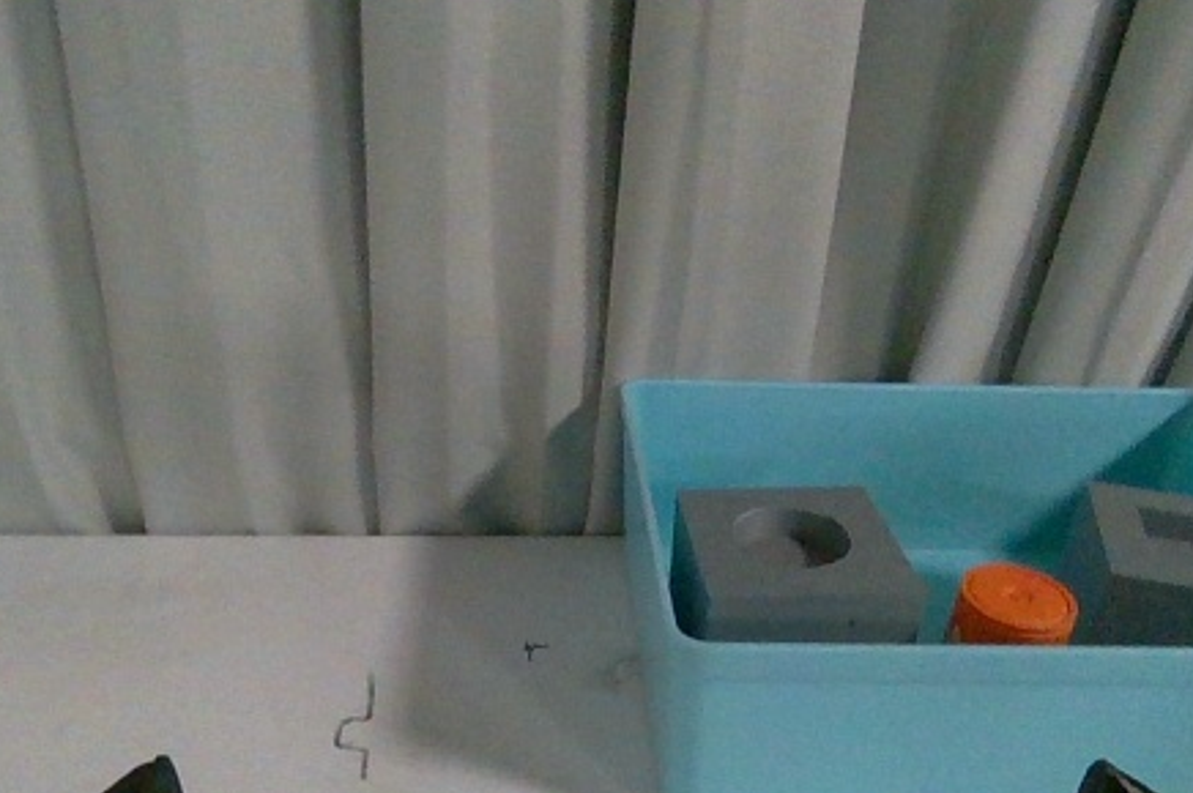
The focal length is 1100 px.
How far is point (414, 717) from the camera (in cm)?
50.8
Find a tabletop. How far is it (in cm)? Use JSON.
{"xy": [359, 728], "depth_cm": 50.0}
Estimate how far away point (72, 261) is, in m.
0.548
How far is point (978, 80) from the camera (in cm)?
51.3
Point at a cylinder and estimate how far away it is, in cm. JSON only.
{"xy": [1016, 602], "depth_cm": 45.9}
